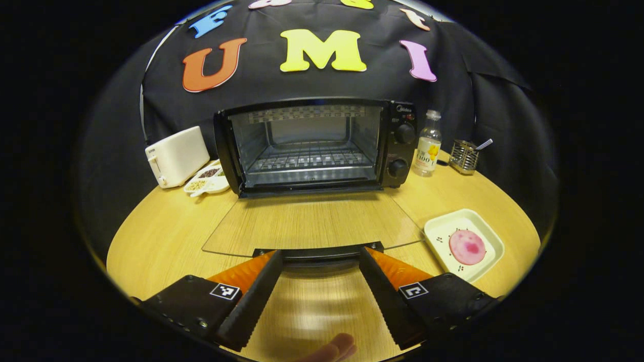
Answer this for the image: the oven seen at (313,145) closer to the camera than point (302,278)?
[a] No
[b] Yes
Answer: a
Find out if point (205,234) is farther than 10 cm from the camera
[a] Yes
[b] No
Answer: a
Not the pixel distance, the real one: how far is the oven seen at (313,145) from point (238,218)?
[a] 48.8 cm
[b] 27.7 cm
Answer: b
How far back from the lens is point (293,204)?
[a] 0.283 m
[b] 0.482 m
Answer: a
